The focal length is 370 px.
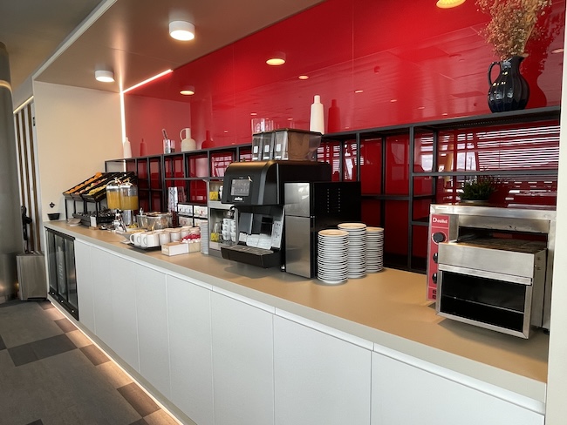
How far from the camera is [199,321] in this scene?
1.82m

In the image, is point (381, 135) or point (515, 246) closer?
point (515, 246)

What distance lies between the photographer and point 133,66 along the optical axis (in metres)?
3.52

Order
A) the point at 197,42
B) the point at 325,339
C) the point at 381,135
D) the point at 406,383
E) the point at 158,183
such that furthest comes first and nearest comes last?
the point at 158,183 → the point at 197,42 → the point at 381,135 → the point at 325,339 → the point at 406,383

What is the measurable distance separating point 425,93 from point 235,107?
63.4 inches

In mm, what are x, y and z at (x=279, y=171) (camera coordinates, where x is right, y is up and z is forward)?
(-18, 186, 1683)

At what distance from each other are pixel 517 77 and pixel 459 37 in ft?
1.52

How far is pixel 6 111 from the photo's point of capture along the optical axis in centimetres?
415

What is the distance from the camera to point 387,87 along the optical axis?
2.01 m

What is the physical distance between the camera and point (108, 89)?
4.35 meters

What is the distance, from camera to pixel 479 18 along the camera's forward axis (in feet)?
5.39

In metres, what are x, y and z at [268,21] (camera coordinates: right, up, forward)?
(-0.10, 1.29, 2.53)

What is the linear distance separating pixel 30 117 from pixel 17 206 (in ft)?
3.85

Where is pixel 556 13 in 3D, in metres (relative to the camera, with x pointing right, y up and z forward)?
(1.04, 0.76, 1.42)

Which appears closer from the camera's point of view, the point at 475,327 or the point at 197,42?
the point at 475,327

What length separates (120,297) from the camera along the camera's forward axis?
2.52m

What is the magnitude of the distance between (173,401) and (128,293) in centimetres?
74

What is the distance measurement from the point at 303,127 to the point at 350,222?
87cm

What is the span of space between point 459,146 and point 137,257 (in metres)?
1.90

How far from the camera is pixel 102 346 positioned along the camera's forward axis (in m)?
2.93

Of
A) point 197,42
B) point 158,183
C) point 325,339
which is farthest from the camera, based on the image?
point 158,183

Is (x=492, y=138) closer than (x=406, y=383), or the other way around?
(x=406, y=383)

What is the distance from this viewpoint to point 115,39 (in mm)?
2869
